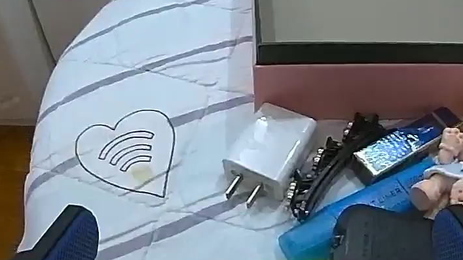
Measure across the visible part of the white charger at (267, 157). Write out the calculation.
Physical size ≈ 3.7 cm
Edges: (235, 140), (293, 170)
Apparent size = sqrt((293 - 235)^2 + (170 - 140)^2) = 65 px
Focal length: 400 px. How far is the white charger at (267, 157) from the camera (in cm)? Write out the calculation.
Distance from the camera = focal length * physical size / apparent size = 400 * 3.7 / 65 = 22.8 cm
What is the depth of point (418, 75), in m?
0.23
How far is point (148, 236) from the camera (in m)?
0.20
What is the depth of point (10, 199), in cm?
99.5
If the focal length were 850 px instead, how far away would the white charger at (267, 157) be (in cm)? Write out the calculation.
Distance from the camera = focal length * physical size / apparent size = 850 * 3.7 / 65 = 48.4 cm
